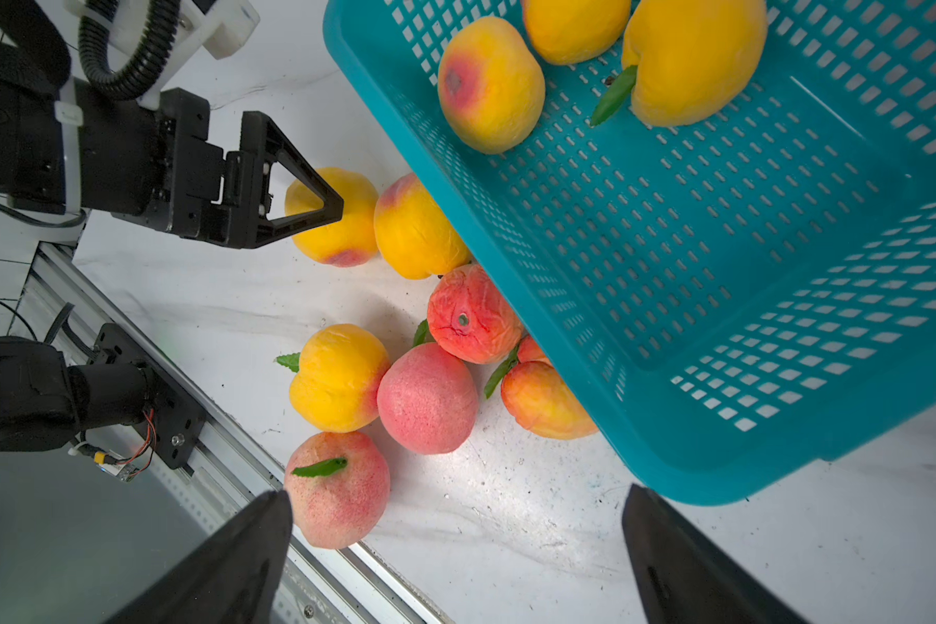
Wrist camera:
What is the Euclidean distance from the gripper fingertips to the round yellow toy peach at 492,87? In centimeters, please.
Answer:
Approximately 23.6 centimetres.
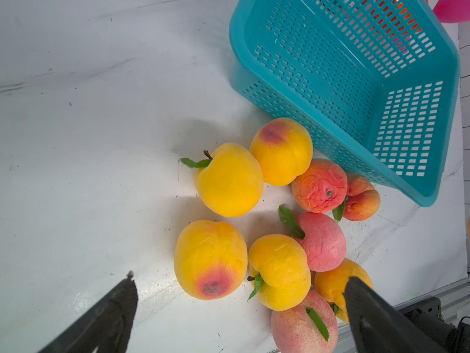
What is the Euclidean distance from the gripper fingertips to the green leaf at 311,312? In centimeters, please.
Answer:
Approximately 21.1 centimetres.
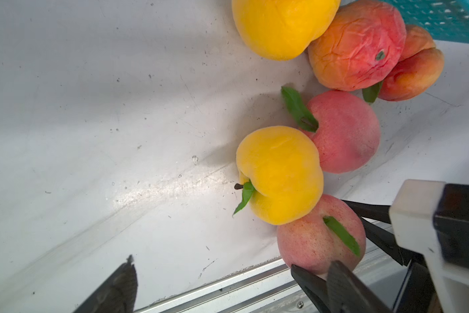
What is the Euclidean distance from the gripper fingertips to the green leaf at 308,124? In centimeters, please.
Answer:
Approximately 15.6 centimetres.
